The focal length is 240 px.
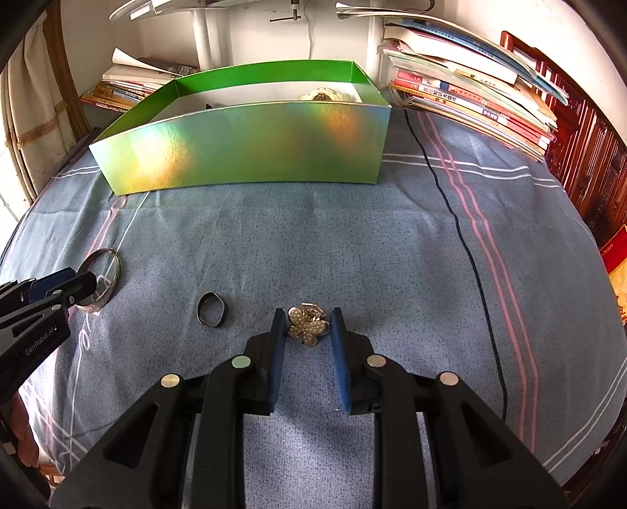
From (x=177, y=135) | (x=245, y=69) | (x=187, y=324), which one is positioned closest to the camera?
(x=187, y=324)

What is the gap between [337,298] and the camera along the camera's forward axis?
13.7cm

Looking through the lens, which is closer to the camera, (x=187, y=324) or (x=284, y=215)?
(x=187, y=324)

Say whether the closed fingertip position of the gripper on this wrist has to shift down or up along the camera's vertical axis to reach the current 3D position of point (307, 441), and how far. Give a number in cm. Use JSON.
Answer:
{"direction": "down", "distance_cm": 5.3}

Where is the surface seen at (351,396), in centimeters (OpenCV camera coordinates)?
(1.3, 4.3, 6.3)

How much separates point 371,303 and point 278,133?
13.1cm

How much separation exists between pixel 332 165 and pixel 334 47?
0.425 m

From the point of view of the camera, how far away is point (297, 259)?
0.153 meters

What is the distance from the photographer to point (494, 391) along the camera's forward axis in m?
0.095

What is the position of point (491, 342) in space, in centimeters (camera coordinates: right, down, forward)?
(11.6, 5.6, 11.4)

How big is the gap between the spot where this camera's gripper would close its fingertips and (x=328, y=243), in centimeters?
5.5

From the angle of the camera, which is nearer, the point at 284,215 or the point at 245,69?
the point at 284,215

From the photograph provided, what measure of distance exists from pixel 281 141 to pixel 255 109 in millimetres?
33

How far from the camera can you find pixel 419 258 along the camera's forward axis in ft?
0.498

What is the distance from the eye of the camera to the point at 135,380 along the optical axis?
0.102 m

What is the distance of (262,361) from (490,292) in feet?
0.513

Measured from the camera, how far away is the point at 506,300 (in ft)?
0.426

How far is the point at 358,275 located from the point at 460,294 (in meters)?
0.071

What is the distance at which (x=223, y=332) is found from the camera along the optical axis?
0.125 meters

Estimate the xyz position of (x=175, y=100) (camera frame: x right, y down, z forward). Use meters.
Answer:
(-0.206, -0.238, 0.272)

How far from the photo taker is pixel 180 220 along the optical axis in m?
0.175

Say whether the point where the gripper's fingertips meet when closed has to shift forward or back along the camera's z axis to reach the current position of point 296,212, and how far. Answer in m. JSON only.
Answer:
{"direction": "forward", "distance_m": 0.047}

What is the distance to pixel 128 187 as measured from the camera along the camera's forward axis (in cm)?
19.1

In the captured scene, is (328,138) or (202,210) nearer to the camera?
(328,138)

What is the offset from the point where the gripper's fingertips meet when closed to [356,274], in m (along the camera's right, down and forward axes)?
(0.027, -0.025, 0.017)

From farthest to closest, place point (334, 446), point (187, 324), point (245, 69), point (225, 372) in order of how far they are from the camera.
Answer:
point (245, 69) > point (187, 324) > point (334, 446) > point (225, 372)

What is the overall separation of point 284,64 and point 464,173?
10.60 inches
